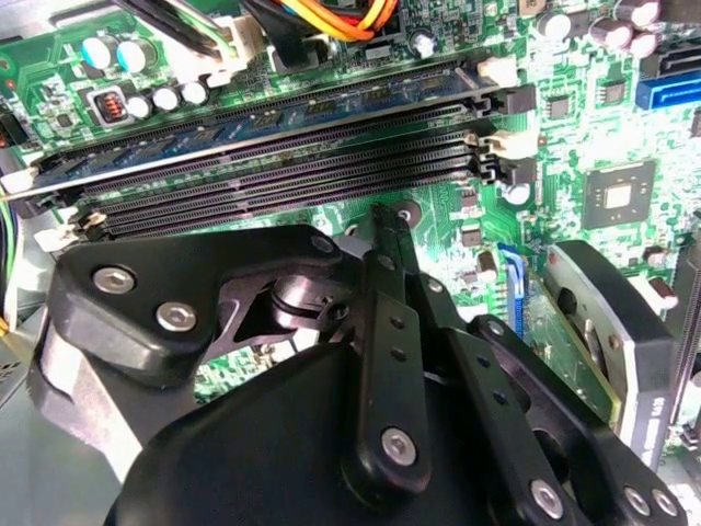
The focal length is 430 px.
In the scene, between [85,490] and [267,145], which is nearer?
[267,145]

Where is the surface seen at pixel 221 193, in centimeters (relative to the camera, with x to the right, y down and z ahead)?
(-4.3, -2.3, 14.7)

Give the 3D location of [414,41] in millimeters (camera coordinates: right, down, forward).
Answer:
(17, -58, 114)

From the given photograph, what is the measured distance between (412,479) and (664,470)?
0.23 m

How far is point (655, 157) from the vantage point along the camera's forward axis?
13.8cm

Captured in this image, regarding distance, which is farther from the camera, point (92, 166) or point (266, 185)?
point (266, 185)

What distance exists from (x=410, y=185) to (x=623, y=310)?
0.233 ft

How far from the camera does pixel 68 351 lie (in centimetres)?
7.0

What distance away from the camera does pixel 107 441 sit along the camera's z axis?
0.07 meters

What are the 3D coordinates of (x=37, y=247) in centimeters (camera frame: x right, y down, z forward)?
(-12.7, -0.6, 17.5)

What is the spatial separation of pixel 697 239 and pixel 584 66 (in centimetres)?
7.5

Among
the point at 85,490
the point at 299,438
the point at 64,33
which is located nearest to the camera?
the point at 299,438

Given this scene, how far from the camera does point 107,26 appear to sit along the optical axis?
12.4cm

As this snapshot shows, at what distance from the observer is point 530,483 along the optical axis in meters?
0.07

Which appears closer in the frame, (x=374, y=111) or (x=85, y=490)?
(x=374, y=111)

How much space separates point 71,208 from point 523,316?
0.17m

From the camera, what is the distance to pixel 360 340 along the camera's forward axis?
8.5cm

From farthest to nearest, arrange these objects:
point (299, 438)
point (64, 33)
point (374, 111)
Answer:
point (64, 33), point (374, 111), point (299, 438)

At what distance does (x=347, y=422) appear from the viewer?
0.225ft

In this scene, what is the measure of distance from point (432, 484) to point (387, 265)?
0.06m

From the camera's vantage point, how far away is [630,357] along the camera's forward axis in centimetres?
9.5

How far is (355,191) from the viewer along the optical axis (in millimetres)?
145

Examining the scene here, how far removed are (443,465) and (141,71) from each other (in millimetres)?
131
